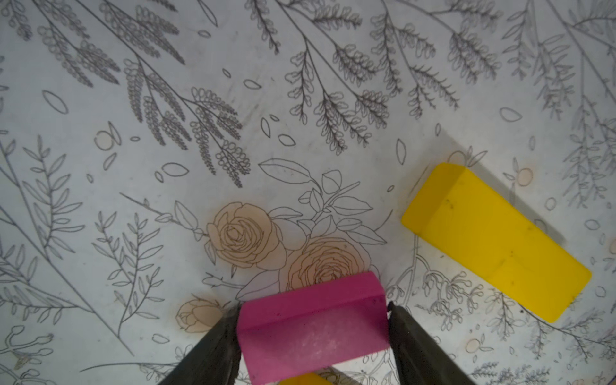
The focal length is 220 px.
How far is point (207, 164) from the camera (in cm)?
8.0
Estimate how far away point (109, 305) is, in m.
0.087
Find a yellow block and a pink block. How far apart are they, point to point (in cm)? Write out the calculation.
Yellow block: at (458, 214), depth ~ 8.3 cm
Pink block: at (315, 326), depth ~ 8.6 cm
Difference across the image ~ 6.9 cm
Depth difference = 8.6 - 8.3 = 0.3 cm
Straight-line distance = sqrt(difference across the image**2 + depth difference**2) = sqrt(6.9**2 + 0.3**2) = 6.9 cm
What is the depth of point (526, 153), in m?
0.097
